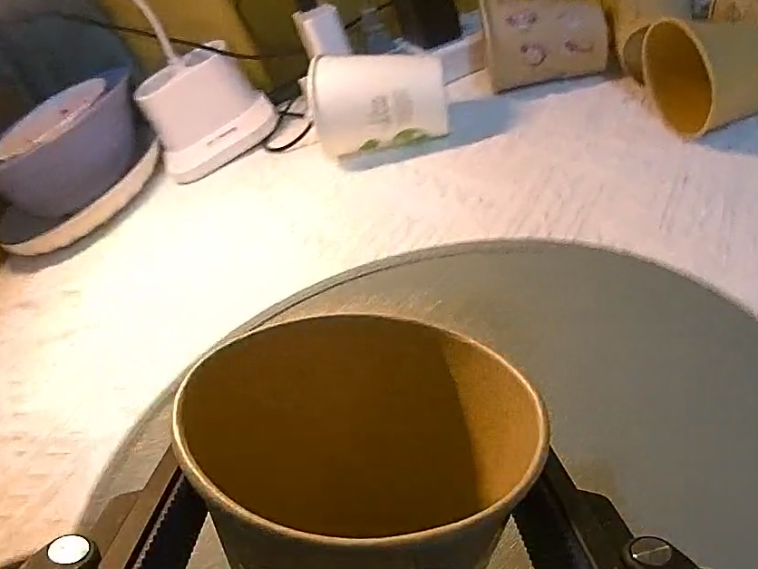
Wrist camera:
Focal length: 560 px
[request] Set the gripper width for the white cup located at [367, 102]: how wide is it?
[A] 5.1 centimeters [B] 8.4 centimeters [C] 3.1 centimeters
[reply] [B] 8.4 centimeters
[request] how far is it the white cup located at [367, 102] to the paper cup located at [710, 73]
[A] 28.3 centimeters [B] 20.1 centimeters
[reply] [B] 20.1 centimeters
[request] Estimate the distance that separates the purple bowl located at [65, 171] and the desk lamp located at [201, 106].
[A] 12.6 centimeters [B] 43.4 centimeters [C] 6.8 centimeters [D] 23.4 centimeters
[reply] [A] 12.6 centimeters
